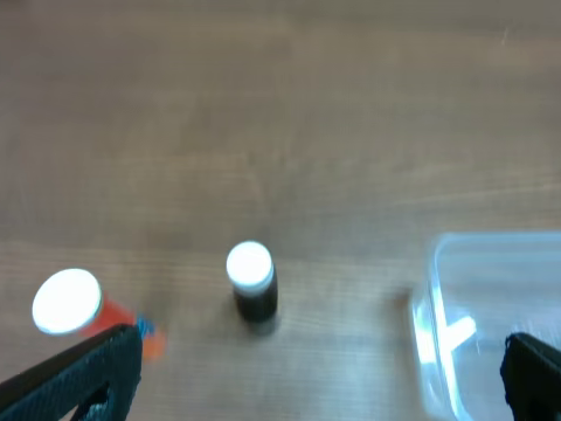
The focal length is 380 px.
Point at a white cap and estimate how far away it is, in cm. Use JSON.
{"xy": [68, 296], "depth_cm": 20.8}
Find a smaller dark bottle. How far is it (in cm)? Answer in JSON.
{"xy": [250, 268], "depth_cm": 24.5}
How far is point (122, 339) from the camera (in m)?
0.087
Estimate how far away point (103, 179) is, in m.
0.400
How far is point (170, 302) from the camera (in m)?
0.341
